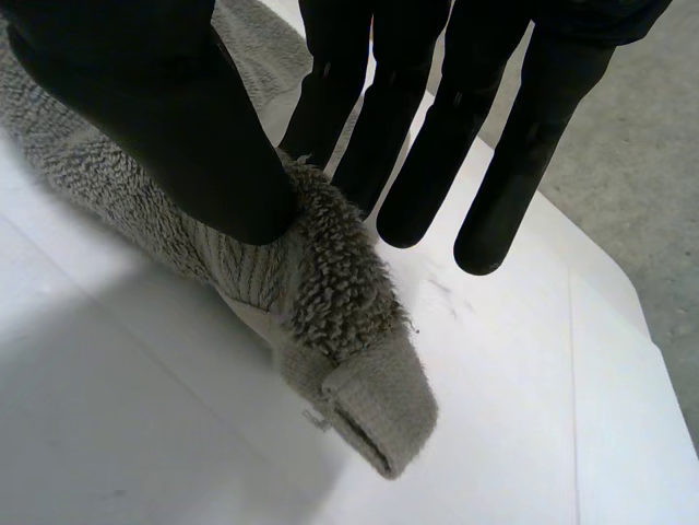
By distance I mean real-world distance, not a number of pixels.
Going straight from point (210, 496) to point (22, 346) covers 6.5 centimeters.
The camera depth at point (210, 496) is 11.8 centimeters.
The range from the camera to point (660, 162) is 51.9 centimeters.
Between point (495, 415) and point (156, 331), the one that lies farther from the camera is point (495, 415).
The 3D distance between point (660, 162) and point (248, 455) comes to 59.4 centimeters.
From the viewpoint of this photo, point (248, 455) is 13.1 centimeters away.
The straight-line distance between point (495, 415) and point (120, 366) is 17.3 centimeters.
